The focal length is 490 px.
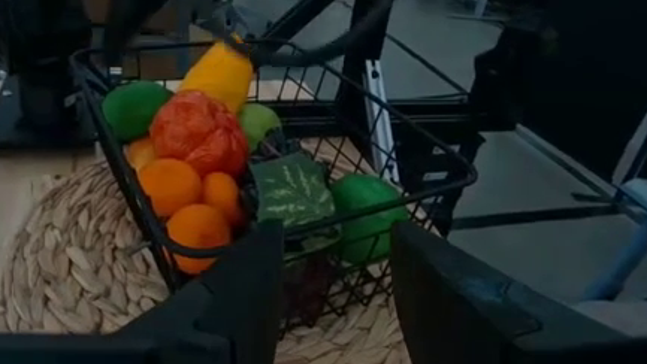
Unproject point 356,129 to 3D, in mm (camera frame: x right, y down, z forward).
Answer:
(41, -68, 623)

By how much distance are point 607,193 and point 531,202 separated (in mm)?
485

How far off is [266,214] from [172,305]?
0.199 meters

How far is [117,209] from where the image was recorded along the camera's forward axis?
430mm

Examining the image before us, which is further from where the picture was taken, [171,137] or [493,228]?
[493,228]

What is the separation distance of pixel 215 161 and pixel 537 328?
0.963 feet

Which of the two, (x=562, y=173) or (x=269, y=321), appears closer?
(x=269, y=321)

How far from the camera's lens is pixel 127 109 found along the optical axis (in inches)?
15.85

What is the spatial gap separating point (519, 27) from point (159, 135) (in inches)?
21.06

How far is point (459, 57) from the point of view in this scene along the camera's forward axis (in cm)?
381.4

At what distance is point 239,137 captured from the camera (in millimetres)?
357

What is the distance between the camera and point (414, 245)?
9.1cm

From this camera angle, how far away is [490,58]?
705 mm

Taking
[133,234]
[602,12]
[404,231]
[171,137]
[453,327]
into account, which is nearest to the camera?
[453,327]

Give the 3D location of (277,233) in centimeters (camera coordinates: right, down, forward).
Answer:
(-0.9, 1.0, 9.6)

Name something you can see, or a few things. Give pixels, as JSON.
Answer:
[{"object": "basket", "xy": [416, 148]}]

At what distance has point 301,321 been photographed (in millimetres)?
358

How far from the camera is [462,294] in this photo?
7.2 cm
